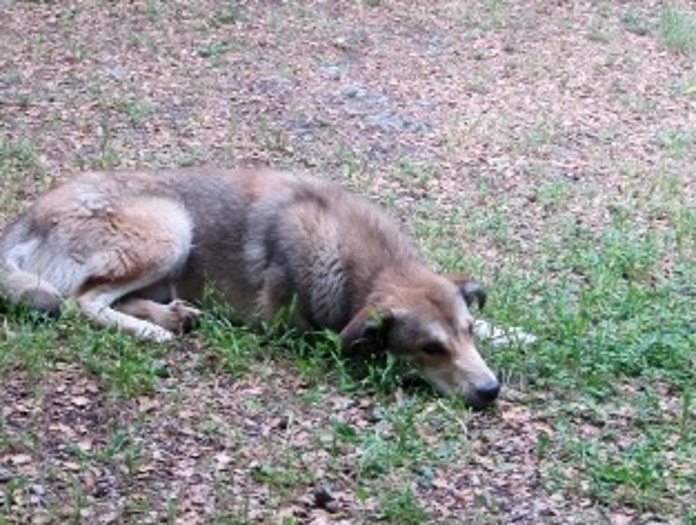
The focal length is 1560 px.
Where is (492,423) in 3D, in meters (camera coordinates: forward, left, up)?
(6.45, -0.60, -0.66)

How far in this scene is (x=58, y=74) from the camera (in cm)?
1084

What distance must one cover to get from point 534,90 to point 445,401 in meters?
4.68

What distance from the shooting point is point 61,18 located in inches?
472

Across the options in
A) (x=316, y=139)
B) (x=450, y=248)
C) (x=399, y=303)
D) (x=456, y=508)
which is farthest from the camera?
(x=316, y=139)

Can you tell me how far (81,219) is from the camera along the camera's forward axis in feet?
24.4

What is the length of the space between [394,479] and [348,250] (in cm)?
163

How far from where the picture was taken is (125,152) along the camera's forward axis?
948 cm

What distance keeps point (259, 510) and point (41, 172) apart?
13.0 feet

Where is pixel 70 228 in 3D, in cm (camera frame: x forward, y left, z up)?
(737, 131, 16)

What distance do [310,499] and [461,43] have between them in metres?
6.60

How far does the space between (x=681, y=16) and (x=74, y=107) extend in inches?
191

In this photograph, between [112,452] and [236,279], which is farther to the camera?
[236,279]

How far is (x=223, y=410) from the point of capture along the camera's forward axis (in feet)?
21.2

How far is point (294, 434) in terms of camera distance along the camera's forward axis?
6.28m

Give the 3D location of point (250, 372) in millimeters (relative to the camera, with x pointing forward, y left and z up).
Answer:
(6921, 433, -486)

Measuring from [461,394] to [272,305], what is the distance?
1185mm

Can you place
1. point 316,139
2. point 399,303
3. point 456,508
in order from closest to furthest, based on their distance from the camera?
1. point 456,508
2. point 399,303
3. point 316,139

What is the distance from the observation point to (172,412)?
6392mm

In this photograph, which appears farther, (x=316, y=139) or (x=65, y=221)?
(x=316, y=139)

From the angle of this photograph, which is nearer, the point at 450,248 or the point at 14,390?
the point at 14,390

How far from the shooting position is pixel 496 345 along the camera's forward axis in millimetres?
6985

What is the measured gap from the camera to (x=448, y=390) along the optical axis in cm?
663
